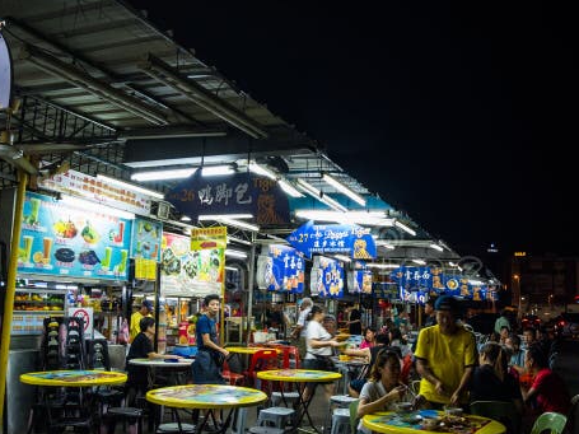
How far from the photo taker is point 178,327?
42.5 feet

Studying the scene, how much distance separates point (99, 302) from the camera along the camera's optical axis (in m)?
10.8

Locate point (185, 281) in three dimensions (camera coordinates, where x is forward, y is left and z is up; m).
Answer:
(12.86, 2.51, -1.59)

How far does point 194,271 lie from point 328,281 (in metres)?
6.39

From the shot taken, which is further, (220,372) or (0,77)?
(220,372)

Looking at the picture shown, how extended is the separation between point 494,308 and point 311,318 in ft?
137

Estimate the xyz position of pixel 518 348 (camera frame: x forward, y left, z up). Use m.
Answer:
(10.69, -4.75, -2.72)

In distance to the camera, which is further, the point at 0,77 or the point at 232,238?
the point at 232,238

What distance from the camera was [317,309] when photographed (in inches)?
414

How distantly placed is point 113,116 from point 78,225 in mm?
2038

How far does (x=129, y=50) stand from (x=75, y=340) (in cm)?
497

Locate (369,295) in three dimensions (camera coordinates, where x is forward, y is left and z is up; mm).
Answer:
(26631, -4078, -4034)

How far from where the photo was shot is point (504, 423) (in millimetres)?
5164

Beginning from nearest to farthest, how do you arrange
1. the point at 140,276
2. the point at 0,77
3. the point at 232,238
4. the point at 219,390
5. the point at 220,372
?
the point at 0,77 < the point at 219,390 < the point at 220,372 < the point at 140,276 < the point at 232,238

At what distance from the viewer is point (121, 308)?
11.2 meters

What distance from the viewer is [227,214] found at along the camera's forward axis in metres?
8.95

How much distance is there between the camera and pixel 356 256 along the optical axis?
1260 centimetres

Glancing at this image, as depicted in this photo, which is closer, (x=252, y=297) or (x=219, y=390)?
(x=219, y=390)

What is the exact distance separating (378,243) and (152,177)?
11.5m

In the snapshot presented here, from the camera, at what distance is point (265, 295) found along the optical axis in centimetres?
1801

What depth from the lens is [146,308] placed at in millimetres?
11155

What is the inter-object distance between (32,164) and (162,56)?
3.01m

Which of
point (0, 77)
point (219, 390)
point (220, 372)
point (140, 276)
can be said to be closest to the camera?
point (0, 77)
